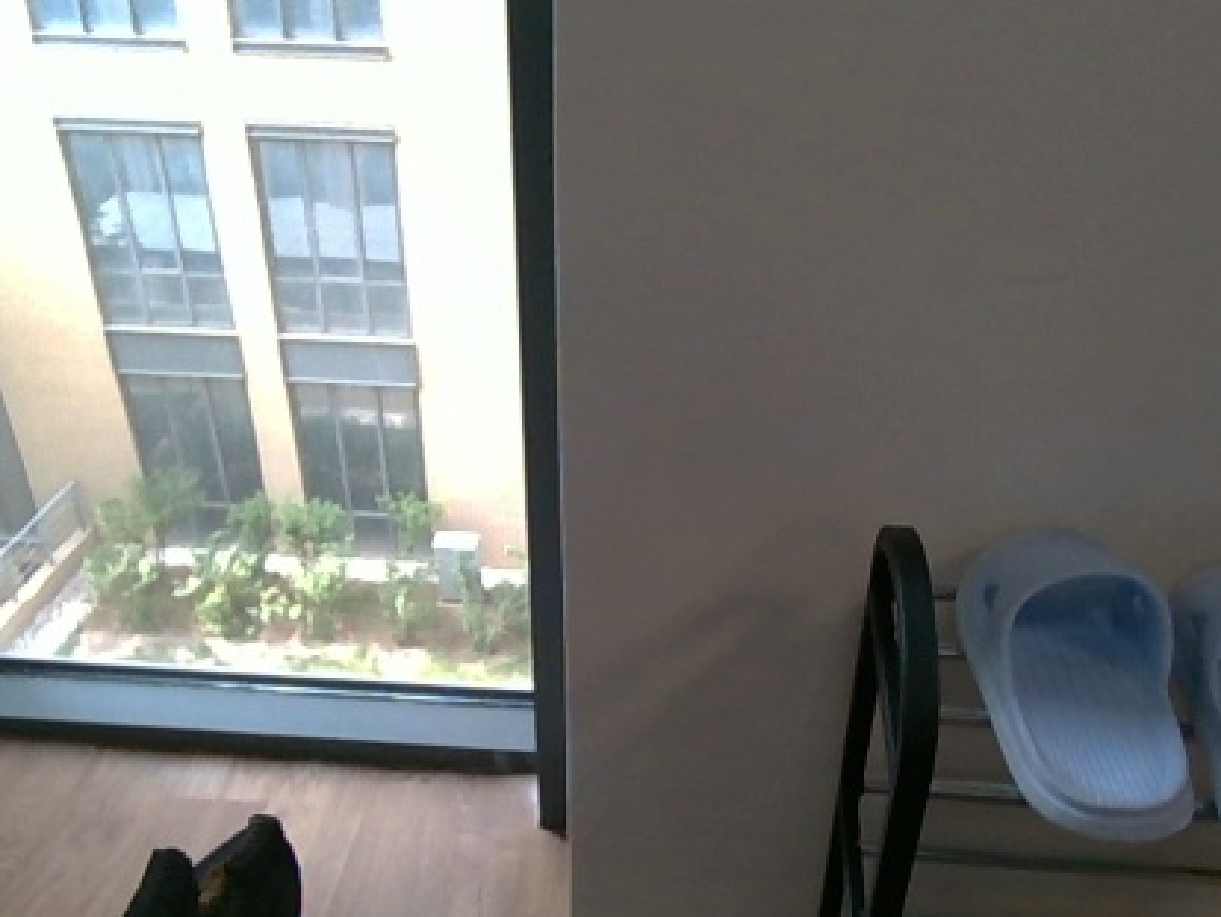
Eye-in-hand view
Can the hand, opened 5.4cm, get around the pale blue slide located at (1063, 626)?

Nope.

